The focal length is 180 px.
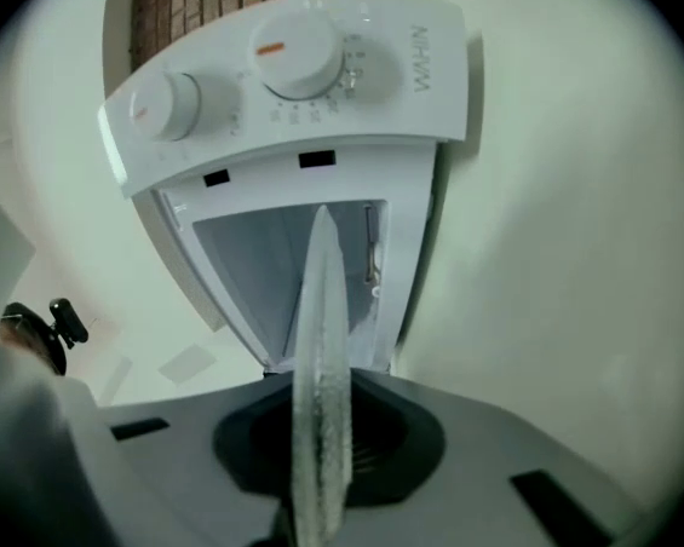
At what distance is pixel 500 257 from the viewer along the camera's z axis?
3.35 inches

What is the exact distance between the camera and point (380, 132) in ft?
0.26

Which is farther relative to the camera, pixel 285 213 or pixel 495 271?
pixel 285 213

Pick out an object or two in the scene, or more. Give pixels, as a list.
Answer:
- plate (321,321)

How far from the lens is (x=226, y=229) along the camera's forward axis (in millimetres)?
192

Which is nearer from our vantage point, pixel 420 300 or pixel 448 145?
pixel 448 145

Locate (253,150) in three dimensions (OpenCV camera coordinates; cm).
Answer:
(-4.9, -7.0, 8.5)

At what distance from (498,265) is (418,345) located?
6.15 inches

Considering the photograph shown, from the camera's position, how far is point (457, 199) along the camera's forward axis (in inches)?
4.71

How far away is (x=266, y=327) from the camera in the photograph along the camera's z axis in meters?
0.28

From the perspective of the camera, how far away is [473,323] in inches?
4.33

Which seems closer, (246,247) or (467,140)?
(467,140)

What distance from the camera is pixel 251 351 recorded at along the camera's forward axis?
27.4cm

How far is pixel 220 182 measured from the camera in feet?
0.38

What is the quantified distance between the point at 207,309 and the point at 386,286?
2.449ft

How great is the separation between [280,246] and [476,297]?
1.160 feet

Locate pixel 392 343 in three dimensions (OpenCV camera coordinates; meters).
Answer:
(0.078, 0.105, 0.262)

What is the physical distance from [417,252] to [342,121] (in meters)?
0.12
